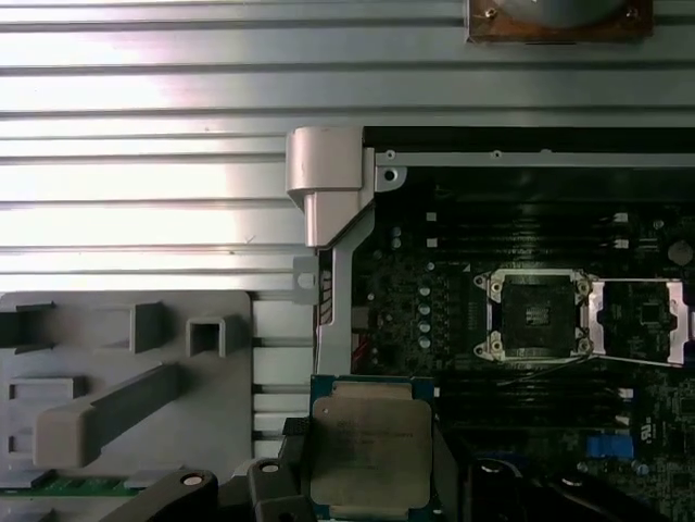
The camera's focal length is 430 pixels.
[request] Identify whichever of the point at x=642, y=185 and the point at x=29, y=359 lies farther from the camera.
[reply] The point at x=29, y=359
[request] Please report the distance between the lens and the point at x=135, y=19.
[reply] 38.2 cm
[request] Does the point at x=554, y=16 or the point at x=631, y=147 sit farther from the camera?
[reply] The point at x=554, y=16
[request] Now find how far the point at x=135, y=19 is from the point at x=642, y=185.
[reply] 42.4 cm
[request] Estimate the distance between the camera and the point at x=154, y=81.
[reply] 37.9 cm
